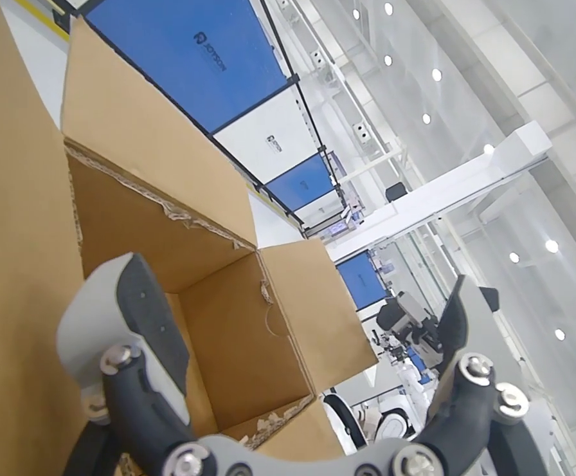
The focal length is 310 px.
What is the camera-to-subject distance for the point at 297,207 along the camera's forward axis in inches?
200.59

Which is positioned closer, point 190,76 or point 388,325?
point 388,325

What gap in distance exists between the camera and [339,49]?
7345 mm

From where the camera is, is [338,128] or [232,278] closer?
[232,278]

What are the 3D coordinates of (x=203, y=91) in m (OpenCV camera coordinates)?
(-0.719, -1.242, 2.711)

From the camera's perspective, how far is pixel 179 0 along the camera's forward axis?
202.5 centimetres

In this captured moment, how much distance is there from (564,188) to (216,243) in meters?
5.896

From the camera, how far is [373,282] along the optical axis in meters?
5.854

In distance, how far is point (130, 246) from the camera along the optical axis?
0.346 metres

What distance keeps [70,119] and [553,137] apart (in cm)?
581.7

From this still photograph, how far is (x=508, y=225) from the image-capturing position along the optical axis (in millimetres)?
5749

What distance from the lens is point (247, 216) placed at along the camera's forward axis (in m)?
0.489

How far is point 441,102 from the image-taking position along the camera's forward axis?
5.744 m

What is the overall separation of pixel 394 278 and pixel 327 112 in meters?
4.045

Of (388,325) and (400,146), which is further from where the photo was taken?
(400,146)

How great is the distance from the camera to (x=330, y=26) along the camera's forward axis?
7.291m

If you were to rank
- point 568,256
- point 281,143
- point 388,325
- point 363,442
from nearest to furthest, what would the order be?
point 388,325 < point 363,442 < point 281,143 < point 568,256

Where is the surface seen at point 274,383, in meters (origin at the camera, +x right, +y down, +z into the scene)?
(-0.019, 0.208, 0.424)

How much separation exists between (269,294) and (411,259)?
23.284 ft

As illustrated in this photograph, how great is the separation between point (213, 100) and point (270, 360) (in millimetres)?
2853

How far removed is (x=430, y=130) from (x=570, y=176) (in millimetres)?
2872

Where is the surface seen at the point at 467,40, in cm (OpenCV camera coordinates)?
(286.7, -317.9, 484.7)

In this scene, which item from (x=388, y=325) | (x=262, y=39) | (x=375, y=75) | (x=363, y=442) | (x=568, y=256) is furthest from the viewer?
(x=375, y=75)
